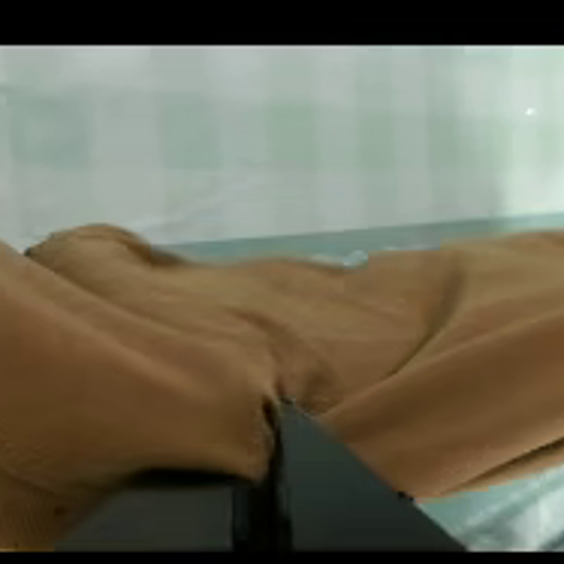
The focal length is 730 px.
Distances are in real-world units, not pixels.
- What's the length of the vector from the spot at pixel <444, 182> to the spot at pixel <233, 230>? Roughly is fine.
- roughly 0.20 m
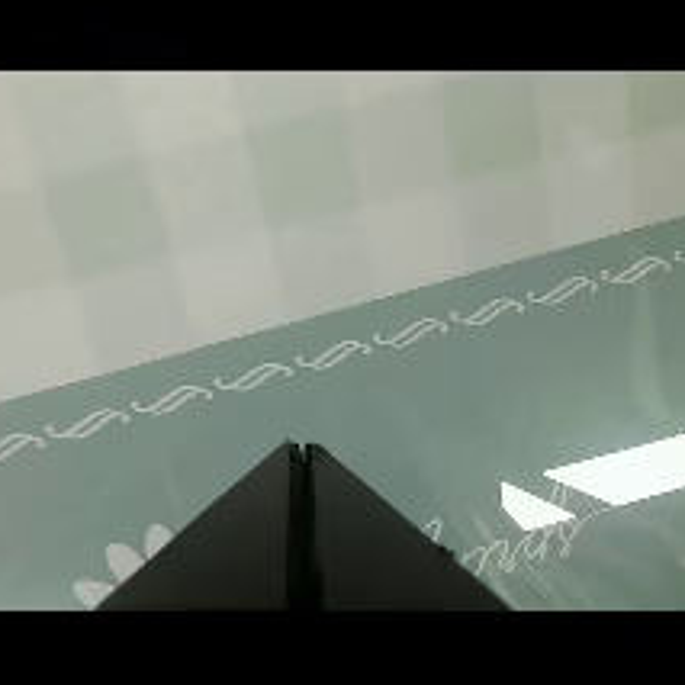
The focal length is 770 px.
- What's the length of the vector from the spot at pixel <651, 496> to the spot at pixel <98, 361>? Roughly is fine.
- roughly 0.27 m
